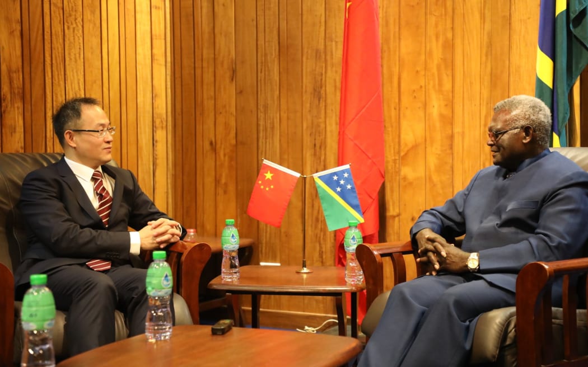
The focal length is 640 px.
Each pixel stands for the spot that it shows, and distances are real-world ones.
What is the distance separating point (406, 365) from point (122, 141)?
2354 millimetres

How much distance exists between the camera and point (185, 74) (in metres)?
4.16

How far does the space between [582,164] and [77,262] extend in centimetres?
211

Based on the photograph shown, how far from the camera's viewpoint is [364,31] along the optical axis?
3.39 m

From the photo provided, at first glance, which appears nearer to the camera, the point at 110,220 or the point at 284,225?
the point at 110,220

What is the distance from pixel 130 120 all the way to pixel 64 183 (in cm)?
122

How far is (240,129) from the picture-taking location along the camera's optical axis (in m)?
4.04

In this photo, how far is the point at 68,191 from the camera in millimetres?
2727

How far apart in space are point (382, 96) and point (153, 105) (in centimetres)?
145

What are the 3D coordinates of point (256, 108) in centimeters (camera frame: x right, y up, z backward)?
(-23, 46, -398)

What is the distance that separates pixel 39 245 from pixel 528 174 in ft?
6.49

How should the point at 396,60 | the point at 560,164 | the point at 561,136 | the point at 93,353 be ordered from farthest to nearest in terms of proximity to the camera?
the point at 396,60 > the point at 561,136 > the point at 560,164 > the point at 93,353

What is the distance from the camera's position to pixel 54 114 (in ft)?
9.57

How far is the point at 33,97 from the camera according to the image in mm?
3262

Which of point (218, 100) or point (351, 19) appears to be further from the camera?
point (218, 100)

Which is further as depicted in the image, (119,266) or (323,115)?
(323,115)

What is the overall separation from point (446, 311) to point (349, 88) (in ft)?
5.29

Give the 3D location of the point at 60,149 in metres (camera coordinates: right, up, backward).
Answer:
(-1.23, 0.18, -3.40)

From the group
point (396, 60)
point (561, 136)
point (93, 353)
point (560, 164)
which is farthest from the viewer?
point (396, 60)

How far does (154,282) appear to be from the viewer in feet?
6.80

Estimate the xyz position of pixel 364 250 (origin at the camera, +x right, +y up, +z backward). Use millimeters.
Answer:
(285, -274, -2613)

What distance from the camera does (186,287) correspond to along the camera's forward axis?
264cm

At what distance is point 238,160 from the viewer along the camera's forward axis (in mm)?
4051
